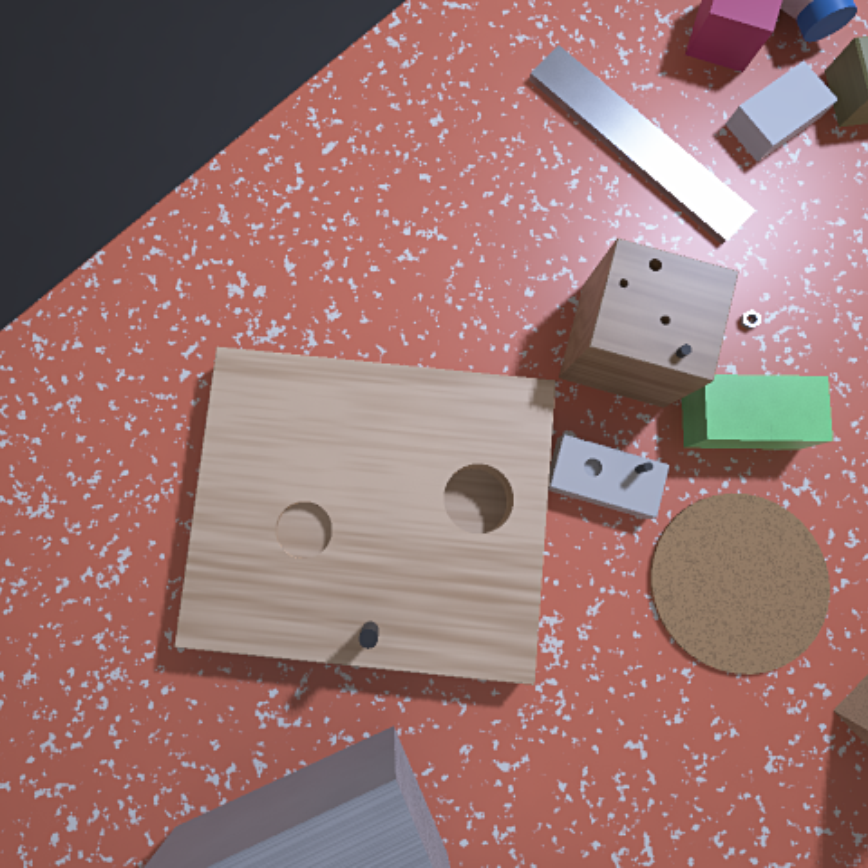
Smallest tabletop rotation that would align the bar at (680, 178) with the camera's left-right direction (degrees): 43
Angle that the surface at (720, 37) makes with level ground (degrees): 90
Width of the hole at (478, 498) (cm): 4
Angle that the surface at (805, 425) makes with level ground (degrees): 0
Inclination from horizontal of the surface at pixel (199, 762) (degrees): 0
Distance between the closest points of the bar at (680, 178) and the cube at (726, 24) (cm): 6
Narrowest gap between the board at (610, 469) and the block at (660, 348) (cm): 4
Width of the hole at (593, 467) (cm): 1
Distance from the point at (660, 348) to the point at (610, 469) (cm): 8
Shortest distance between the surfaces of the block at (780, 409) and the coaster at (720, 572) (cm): 3
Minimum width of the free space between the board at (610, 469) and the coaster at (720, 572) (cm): 1
